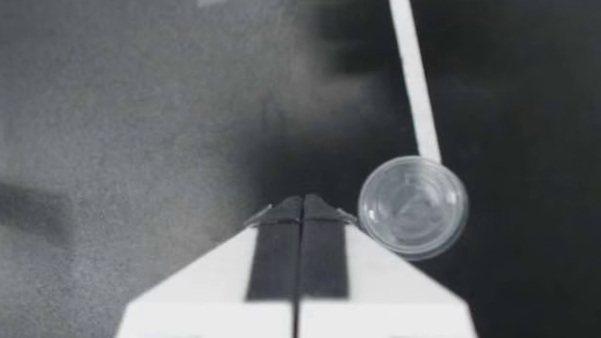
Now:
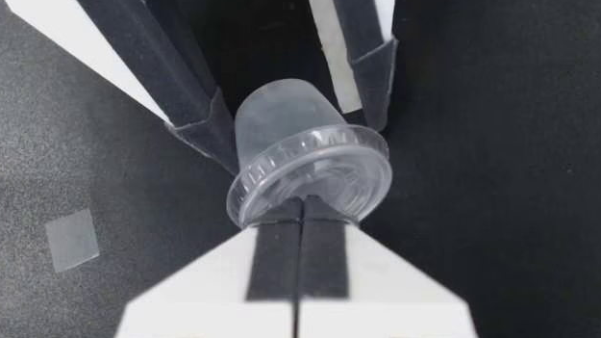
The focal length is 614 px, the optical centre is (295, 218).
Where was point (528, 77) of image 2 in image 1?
[550, 192]
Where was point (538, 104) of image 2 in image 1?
[555, 209]
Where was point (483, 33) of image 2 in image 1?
[525, 161]
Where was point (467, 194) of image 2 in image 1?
[505, 258]
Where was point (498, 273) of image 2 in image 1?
[519, 311]
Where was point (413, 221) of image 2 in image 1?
[468, 271]
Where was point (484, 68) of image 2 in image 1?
[523, 183]
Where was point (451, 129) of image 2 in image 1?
[498, 217]
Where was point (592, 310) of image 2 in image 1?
out of view
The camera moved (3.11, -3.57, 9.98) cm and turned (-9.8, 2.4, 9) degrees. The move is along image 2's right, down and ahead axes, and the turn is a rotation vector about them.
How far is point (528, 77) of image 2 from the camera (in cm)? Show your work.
Match in image 1: (550, 192)
Lens distortion: small
Without the rotation = (550, 192) rotated by (9.8, -2.4, -9) degrees = (511, 48)
Shift in y = 48 - 77 = -29 px
Pixels from centre = 48 - 218 = -170 px
Depth = (focal length · move down - pixels from centre · move ahead) / shift = (614 · (-3.57) - (-170) · 9.98) / (-29) = (-2191.98 - (-1696.6)) / (-29) = -495.38 / (-29) = 17.1 cm
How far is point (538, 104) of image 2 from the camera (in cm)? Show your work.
Match in image 1: (555, 209)
Lens distortion: small
Without the rotation = (555, 209) rotated by (9.8, -2.4, -9) degrees = (518, 65)
Shift in y = 65 - 104 = -39 px
Pixels from centre = 65 - 218 = -153 px
Depth = (focal length · move down - pixels from centre · move ahead) / shift = (614 · (-3.57) - (-153) · 9.98) / (-39) = (-2191.98 - (-1526.94)) / (-39) = -665.04 / (-39) = 17.1 cm
